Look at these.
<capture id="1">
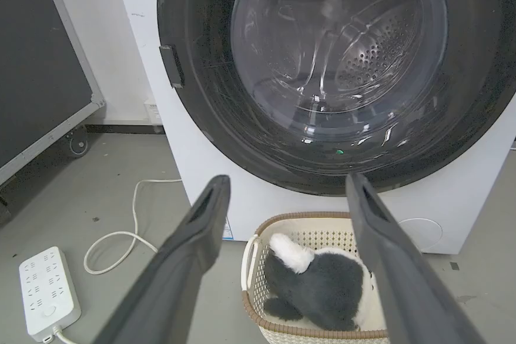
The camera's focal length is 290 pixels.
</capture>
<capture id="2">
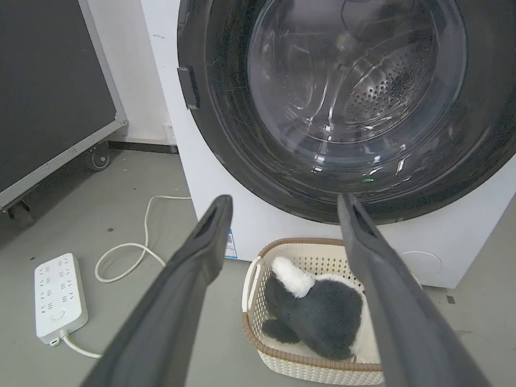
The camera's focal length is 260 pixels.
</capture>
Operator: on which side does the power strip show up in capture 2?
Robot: left
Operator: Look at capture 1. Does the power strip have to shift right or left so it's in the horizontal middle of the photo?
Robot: right
